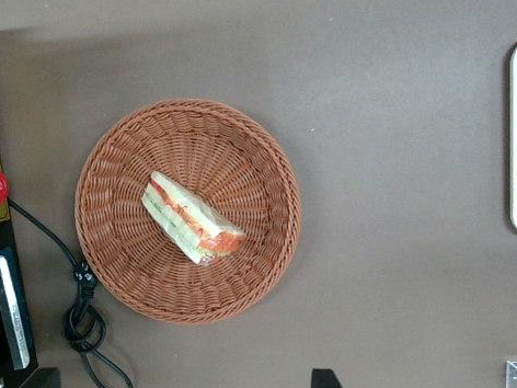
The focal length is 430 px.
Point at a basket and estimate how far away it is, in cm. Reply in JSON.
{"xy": [125, 239], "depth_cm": 60.0}
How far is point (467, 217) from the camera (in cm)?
59.5
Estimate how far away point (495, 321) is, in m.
0.622
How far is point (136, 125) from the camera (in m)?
0.536
